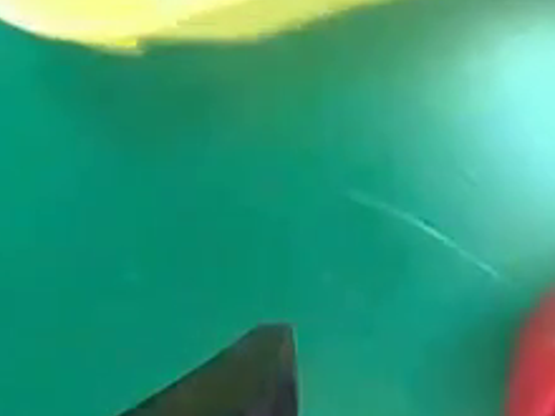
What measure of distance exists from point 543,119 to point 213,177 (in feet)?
0.229

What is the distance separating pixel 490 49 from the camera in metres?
0.165

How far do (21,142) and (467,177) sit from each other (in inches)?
3.69

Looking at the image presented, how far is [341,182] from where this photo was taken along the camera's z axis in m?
0.173

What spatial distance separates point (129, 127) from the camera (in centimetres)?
18.0

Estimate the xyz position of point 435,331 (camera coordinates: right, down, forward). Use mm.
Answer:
(34, 26, 172)

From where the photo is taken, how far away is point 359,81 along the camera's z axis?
170 millimetres

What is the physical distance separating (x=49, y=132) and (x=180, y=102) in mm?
29

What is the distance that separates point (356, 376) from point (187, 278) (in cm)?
4.2

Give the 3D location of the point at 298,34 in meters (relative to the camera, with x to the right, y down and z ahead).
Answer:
(0.005, -0.035, 0.170)

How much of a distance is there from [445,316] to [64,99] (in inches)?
3.60

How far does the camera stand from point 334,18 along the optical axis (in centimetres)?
16.8

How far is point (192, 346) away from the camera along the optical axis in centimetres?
18.0

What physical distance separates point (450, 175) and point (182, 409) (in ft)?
0.327

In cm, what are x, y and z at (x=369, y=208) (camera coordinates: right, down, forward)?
(2.0, 0.0, 17.2)

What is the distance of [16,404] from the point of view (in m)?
0.188

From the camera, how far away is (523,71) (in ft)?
0.537

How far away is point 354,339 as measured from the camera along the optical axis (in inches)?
6.89
